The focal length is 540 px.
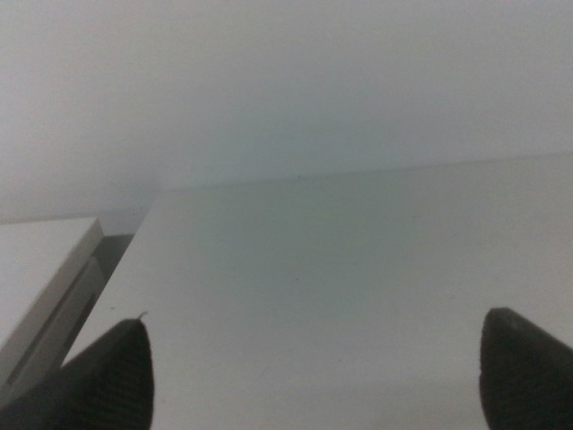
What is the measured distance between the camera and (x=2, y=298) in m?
0.480

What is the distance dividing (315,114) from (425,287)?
260 millimetres

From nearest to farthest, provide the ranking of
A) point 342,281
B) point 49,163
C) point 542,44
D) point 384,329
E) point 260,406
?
point 260,406
point 384,329
point 342,281
point 542,44
point 49,163

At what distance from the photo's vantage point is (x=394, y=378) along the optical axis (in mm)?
351

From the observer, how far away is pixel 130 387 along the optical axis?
0.343ft

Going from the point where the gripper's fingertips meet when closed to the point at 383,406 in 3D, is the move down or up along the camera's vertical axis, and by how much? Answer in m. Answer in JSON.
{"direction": "down", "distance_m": 0.089}

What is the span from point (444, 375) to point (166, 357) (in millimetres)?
196

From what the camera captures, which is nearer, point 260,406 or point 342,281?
point 260,406

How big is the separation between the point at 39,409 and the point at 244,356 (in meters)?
0.315

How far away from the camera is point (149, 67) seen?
1.946ft

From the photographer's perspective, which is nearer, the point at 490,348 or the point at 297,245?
the point at 490,348

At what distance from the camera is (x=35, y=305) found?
1.526 ft

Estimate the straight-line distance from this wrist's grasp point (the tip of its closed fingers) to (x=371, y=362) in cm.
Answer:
26.3

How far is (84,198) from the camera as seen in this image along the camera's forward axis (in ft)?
2.216

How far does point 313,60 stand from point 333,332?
31.4 cm

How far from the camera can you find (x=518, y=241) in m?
0.473

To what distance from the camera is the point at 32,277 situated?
0.502m

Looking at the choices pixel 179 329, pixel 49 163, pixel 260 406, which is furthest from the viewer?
pixel 49 163

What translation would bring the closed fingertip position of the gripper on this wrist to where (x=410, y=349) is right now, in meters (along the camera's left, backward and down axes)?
(-0.078, -0.254, 0.064)

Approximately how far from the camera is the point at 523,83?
0.586 m

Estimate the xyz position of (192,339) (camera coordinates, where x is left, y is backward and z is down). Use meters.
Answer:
(0.071, -0.411, 0.094)

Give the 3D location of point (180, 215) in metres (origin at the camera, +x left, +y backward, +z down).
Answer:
(0.118, -0.608, 0.001)

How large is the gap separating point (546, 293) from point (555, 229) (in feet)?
0.326

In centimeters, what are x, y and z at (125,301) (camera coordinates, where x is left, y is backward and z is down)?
(13.8, -47.1, 7.5)

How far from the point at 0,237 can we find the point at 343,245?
1.201 feet

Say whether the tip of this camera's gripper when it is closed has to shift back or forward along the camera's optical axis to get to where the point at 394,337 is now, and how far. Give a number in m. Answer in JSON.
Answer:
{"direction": "forward", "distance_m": 0.267}

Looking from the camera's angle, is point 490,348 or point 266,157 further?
point 266,157
